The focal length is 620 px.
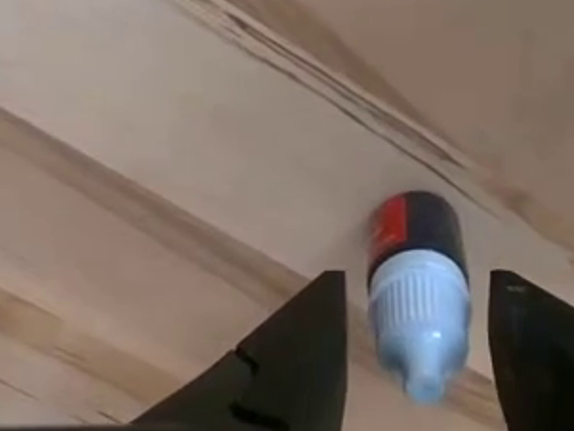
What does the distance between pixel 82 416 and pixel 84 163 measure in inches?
2.90

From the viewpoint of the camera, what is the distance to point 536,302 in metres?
0.09

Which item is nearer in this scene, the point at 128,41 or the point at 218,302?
the point at 128,41

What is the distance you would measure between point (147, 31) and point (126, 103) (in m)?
0.02

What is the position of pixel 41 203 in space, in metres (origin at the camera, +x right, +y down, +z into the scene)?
(-0.053, -0.003, 0.142)

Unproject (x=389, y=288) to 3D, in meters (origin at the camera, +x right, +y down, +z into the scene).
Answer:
(0.017, 0.012, 0.103)

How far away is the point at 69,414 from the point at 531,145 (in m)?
0.14

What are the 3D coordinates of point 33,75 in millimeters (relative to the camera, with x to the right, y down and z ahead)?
(-50, -28, 129)

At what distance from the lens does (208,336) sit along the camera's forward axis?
0.499ft

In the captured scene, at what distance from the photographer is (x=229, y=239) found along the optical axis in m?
0.14

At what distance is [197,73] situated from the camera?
0.402 ft

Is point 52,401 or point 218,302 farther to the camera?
point 52,401

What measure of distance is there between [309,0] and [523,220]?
62 mm

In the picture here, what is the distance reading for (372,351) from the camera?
0.480 ft

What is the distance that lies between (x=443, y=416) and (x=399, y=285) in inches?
2.62

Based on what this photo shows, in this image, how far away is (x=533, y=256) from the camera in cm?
12.8

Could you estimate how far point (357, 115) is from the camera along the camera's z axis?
121 millimetres

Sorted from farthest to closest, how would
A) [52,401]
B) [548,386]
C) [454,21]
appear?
[52,401] > [454,21] > [548,386]

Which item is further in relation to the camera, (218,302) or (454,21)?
(218,302)

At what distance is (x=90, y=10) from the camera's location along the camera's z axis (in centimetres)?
12.0

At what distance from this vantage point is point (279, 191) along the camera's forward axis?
13.1 cm

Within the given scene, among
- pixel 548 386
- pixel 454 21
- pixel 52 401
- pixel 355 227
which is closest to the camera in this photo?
pixel 548 386

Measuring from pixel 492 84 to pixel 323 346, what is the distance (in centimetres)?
6.4
